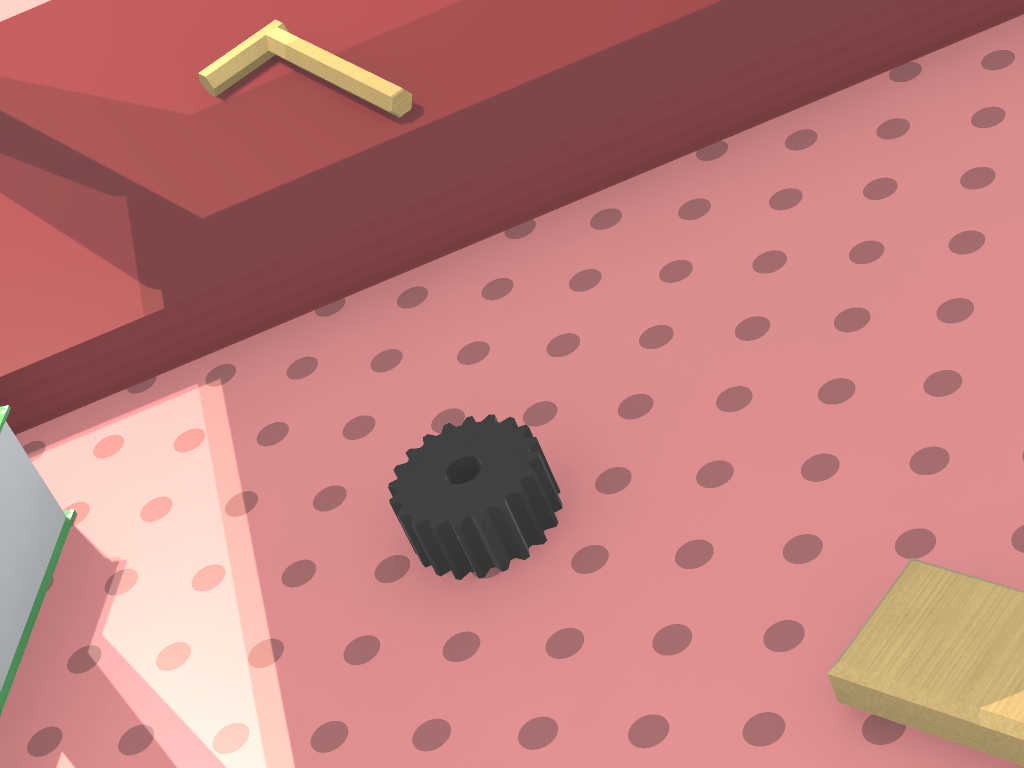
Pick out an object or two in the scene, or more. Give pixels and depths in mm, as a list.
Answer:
- gear (475, 496): 483 mm

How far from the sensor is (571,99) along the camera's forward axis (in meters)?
0.578

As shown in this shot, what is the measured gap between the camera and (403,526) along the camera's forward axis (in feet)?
1.602

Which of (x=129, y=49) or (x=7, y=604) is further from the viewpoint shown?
(x=129, y=49)

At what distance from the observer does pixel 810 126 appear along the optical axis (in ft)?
1.861

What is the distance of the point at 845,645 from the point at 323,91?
0.248 metres

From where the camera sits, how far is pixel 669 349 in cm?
52.2

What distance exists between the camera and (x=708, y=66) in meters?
0.569

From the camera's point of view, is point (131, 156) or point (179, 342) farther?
point (131, 156)

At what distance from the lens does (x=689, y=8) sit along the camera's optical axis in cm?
59.2

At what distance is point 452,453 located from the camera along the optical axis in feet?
1.625

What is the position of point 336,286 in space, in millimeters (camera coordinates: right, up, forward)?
(-43, 24, 576)

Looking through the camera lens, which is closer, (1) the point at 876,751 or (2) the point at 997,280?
(1) the point at 876,751

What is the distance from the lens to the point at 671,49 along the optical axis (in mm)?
580

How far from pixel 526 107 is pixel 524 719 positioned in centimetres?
18.5

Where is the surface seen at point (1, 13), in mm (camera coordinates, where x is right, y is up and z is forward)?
(-165, 120, 762)

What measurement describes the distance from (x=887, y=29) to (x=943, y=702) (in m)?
0.213
